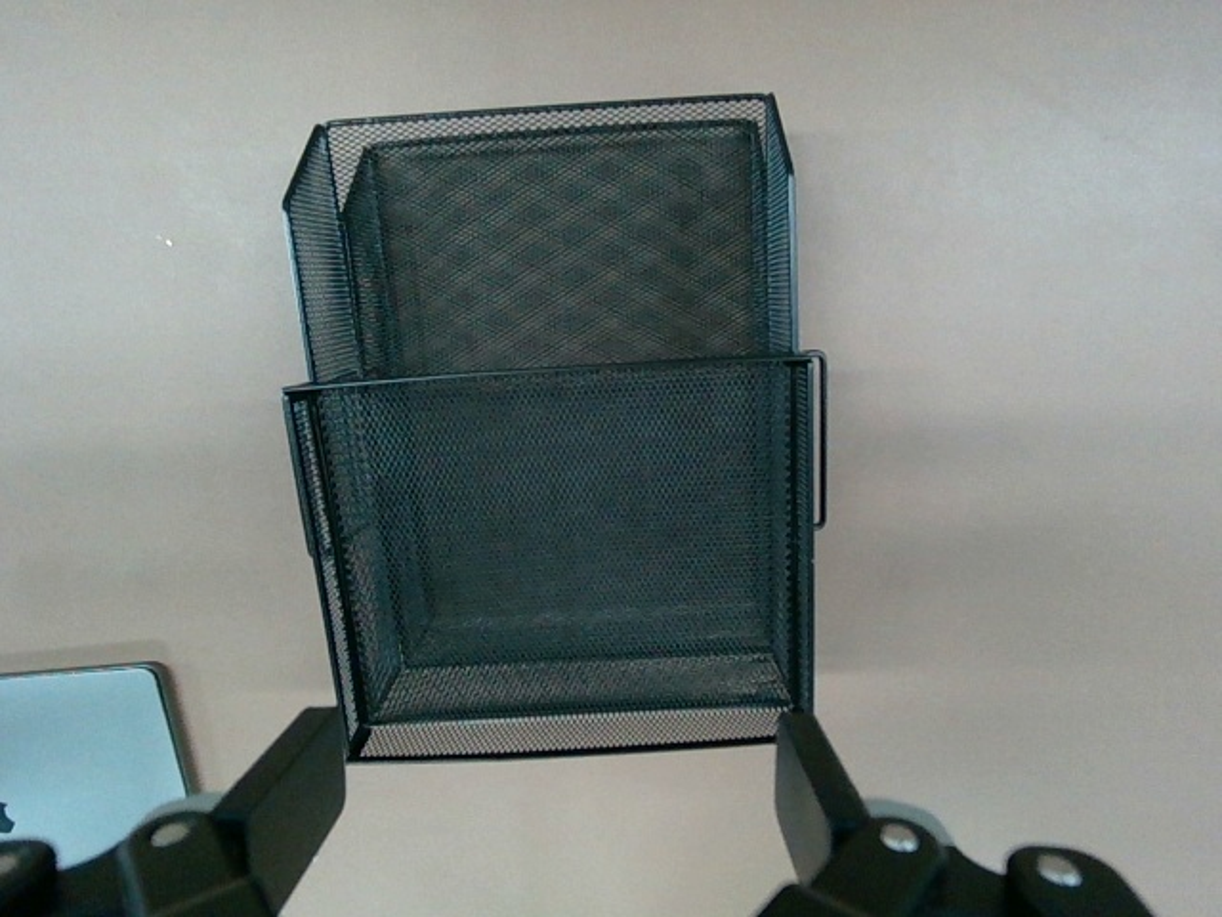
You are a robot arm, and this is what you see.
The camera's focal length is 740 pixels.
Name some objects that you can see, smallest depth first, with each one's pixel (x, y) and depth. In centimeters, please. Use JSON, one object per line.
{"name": "black wire mesh basket", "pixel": [659, 230], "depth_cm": 46.9}
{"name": "black wire mesh basket", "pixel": [602, 556], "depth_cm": 51.4}
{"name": "silver tablet", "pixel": [86, 755], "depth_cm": 55.6}

